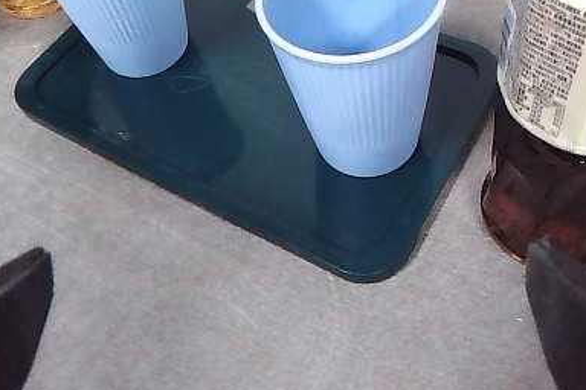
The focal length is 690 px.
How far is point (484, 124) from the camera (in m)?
0.374
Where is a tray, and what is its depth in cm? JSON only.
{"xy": [212, 128], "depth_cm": 39.0}
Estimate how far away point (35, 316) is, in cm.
11.5
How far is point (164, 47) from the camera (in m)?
0.408
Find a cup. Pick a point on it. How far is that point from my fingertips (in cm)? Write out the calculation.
Where the fingertips would meet: pixel (293, 267), depth: about 12.3 cm
Cup: pixel (348, 2), depth: about 34.3 cm
Forward = object depth - fingertip depth = 34.3 - 12.3 = 22.0 cm
Right of the fingertips: about 2.9 cm
Down from the fingertips: about -8.0 cm
Straight-line distance = sqrt(forward^2 + right^2 + down^2) = sqrt(22.0^2 + 2.9^2 + (-8.0)^2) = 23.6 cm
